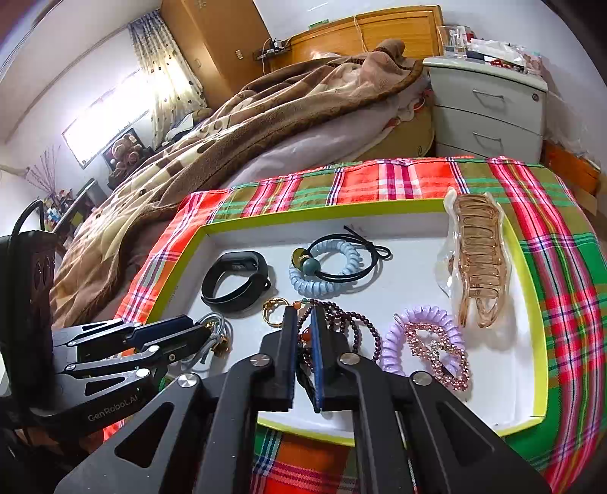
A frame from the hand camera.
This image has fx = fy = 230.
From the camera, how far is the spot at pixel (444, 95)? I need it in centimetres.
About 49.6 centimetres from the camera.

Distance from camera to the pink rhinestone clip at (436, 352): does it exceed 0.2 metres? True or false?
false

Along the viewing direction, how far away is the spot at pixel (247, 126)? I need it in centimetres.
47.4 centimetres.

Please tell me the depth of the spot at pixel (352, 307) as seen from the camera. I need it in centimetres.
The depth is 15.2 centimetres.

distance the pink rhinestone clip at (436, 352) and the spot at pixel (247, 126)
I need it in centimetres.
Roughly 54.7 centimetres in a straight line.

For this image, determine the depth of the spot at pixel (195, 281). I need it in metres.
Roughly 0.220 metres from the viewpoint.

